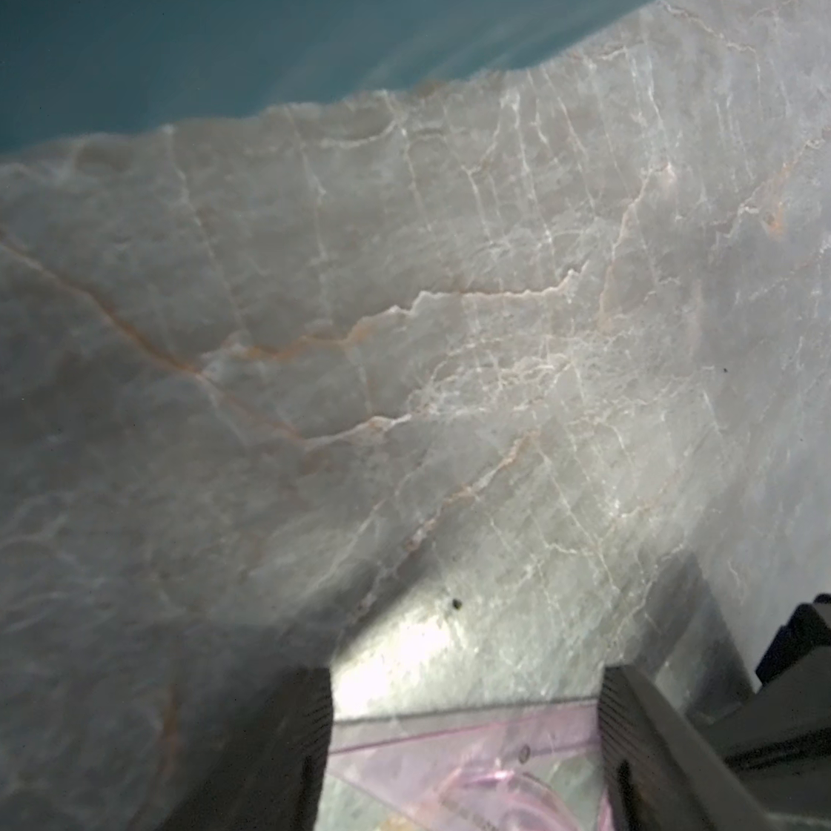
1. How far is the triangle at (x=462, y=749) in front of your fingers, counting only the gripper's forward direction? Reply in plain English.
In the gripper's forward direction, the gap from the tips to the triangle at (x=462, y=749) measures 11 mm.
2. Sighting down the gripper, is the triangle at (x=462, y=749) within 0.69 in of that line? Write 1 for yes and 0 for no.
0
